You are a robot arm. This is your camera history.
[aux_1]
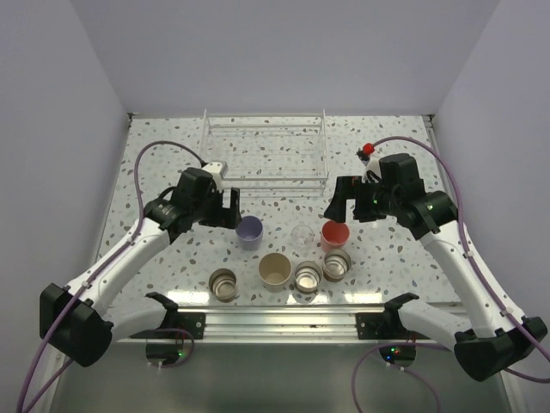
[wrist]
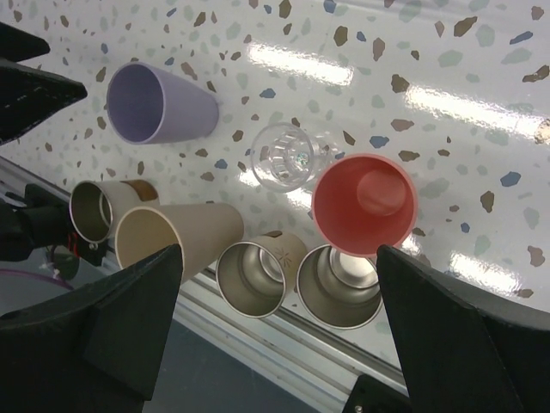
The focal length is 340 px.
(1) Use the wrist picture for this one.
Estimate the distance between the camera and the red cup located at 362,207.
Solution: Around 35.1 cm
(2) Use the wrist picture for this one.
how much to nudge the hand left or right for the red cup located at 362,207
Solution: Right by 8.5 cm
